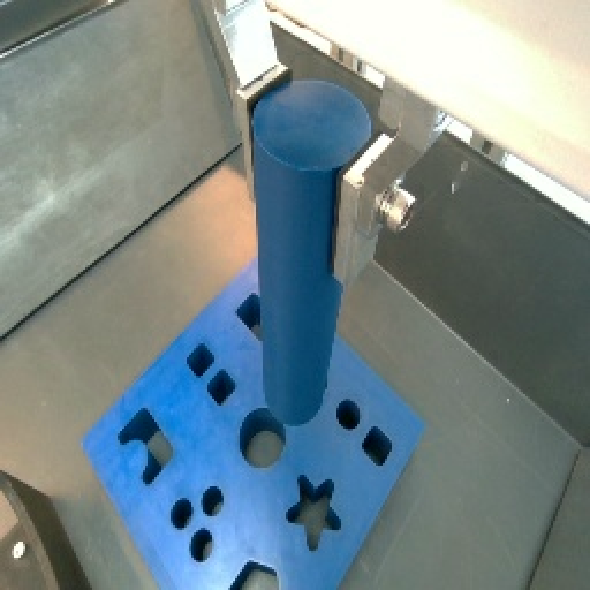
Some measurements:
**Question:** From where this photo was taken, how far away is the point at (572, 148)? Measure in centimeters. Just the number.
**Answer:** 6.6

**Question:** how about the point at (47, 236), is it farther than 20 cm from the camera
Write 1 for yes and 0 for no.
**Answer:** 1

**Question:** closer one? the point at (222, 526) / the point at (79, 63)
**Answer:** point at (222, 526)

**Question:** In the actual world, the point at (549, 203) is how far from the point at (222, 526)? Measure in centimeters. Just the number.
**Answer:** 34.7

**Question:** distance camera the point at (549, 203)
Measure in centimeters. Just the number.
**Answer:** 30.6

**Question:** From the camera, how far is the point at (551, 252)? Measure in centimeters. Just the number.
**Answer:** 32.0

